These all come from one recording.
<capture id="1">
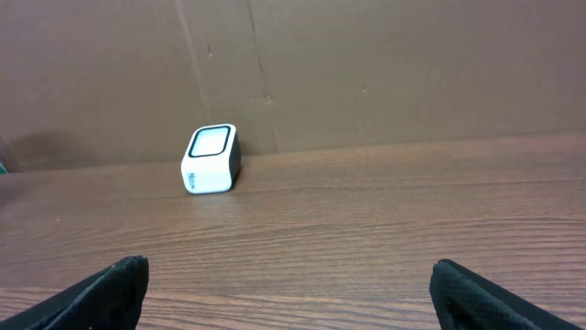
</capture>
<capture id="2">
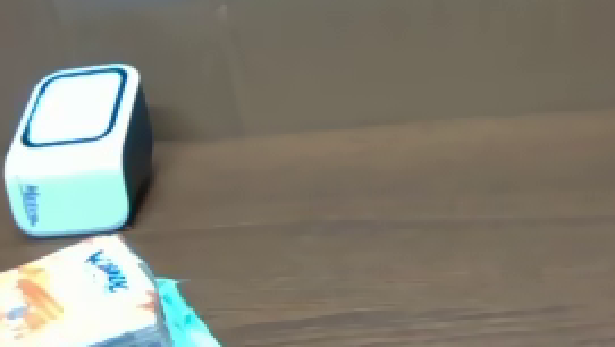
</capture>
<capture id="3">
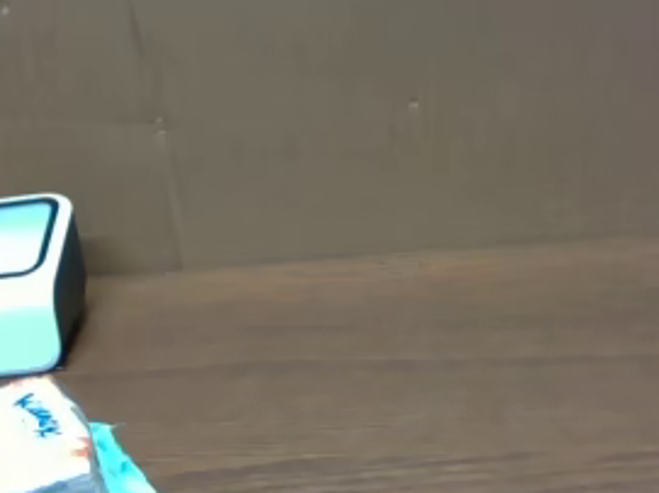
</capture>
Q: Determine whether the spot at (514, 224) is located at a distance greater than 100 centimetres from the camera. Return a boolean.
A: false
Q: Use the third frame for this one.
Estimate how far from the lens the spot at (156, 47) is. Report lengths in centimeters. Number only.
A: 57.0
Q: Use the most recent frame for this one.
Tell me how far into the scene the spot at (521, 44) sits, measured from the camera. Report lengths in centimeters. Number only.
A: 55.5
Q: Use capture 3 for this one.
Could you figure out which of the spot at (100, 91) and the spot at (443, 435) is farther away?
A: spot at (100, 91)
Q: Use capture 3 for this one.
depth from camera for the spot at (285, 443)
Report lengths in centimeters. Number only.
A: 41.2
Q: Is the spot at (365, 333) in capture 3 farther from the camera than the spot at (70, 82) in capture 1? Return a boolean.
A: false
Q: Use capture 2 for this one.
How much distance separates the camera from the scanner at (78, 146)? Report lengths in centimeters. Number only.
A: 51.1
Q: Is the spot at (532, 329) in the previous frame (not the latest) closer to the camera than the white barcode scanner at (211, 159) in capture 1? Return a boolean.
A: true
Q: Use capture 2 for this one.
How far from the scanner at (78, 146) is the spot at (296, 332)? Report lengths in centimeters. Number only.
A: 21.8
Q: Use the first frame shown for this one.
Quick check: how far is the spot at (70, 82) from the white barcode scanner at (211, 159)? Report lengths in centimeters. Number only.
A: 44.2
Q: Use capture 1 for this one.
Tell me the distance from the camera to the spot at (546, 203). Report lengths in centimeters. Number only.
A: 36.3
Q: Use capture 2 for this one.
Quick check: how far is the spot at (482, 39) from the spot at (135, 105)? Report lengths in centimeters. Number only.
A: 27.0
